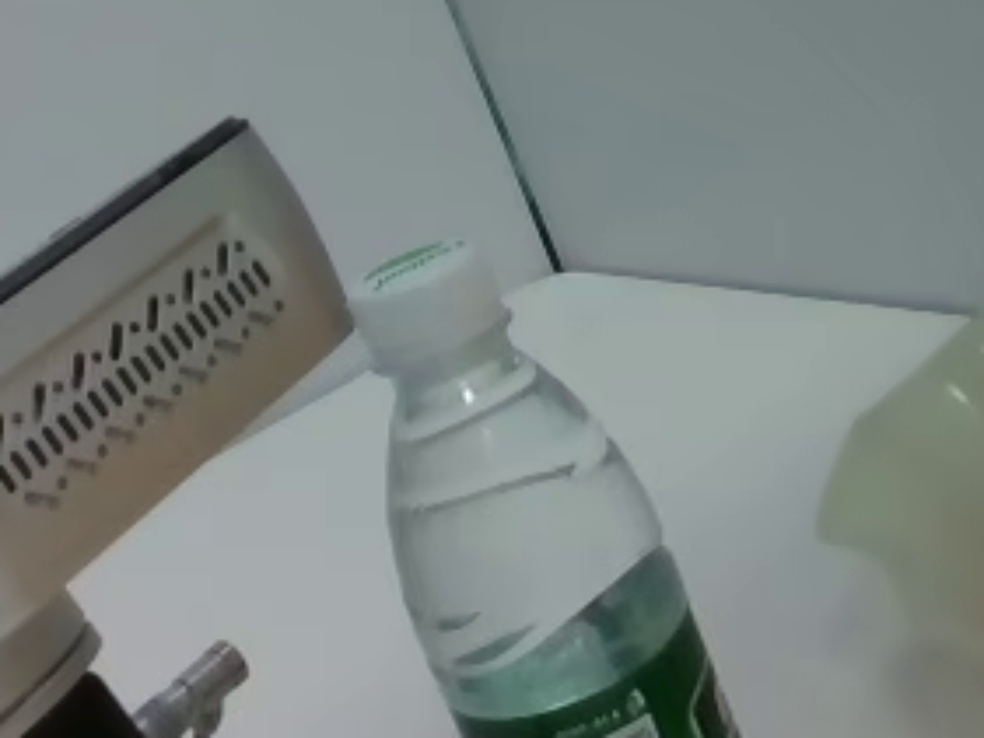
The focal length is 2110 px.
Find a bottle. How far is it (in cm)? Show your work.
Position in the image: (562, 680)
Endpoints: (425, 660), (673, 565)
Span in pixels = sqrt((673 - 425)^2 + (660 - 565)^2) = 266 px
Physical span: about 5.9 cm
Depth = focal length * physical span / span in pixels = 2110 * 5.9 / 266 = 46.8 cm
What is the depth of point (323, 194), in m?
1.028
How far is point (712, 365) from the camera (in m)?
0.868
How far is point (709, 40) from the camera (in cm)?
88.4
